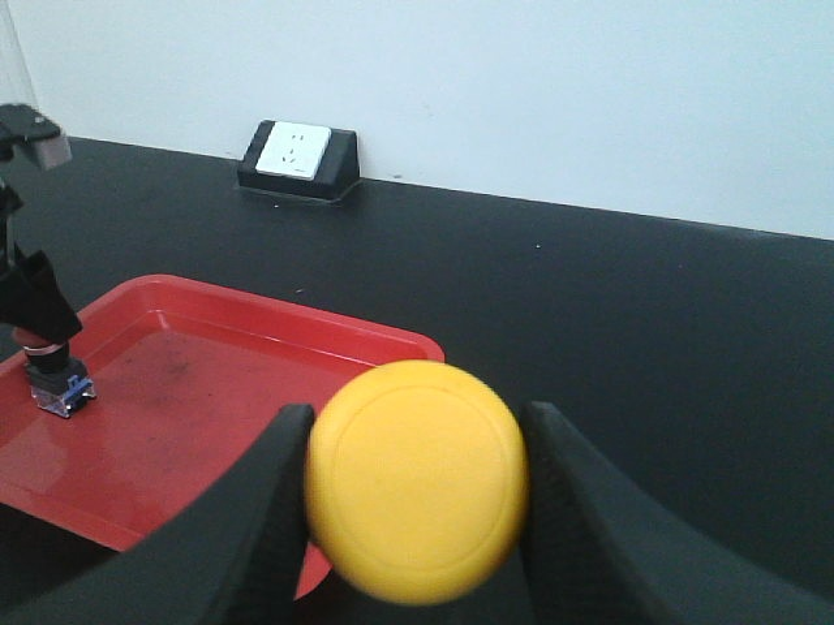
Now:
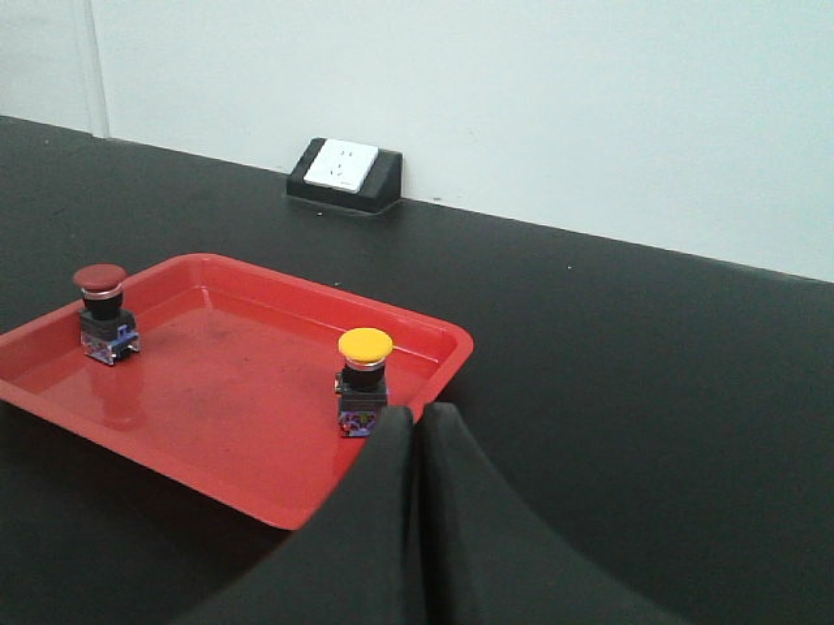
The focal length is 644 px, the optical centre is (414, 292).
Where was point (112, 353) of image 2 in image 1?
[66, 405]
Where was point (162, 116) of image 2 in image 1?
[96, 107]
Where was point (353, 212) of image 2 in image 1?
[311, 201]
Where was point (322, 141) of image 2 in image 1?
[271, 124]
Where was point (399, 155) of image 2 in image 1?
[353, 134]
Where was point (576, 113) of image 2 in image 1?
[534, 80]
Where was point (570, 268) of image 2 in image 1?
[538, 247]
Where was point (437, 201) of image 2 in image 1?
[397, 179]
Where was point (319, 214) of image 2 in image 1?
[275, 206]
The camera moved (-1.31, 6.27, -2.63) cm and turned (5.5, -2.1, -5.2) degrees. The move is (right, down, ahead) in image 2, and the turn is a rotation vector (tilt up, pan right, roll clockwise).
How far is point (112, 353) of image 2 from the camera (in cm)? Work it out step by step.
In image 1: (66, 405)
Lens distortion: small
Corrected for the turn = (66, 405) rotated by (-5.5, 2.1, 5.2) degrees = (78, 436)
Shift in y = 436 − 353 = 83 px
Pixels from centre = 436 − 292 = 144 px
Depth = (focal length × move down − pixels from centre × move ahead) / shift = (644 × 6.27 − 144 × (-2.63)) / 83 = (4037.88 − (-378.72)) / 83 = 4416.6 / 83 = 53.2 cm
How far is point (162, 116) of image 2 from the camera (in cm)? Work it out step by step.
In image 1: (96, 107)
Lens distortion: small
Corrected for the turn = (96, 107) rotated by (-5.5, 2.1, 5.2) degrees = (147, 149)
Shift in y = 149 − 116 = 33 px
Pixels from centre = 149 − 292 = -143 px
Depth = (focal length × move down − pixels from centre × move ahead) / shift = (644 × 6.27 − (-143) × (-2.63)) / 33 = (4037.88 − 376.09) / 33 = 3661.79 / 33 = 111.0 cm
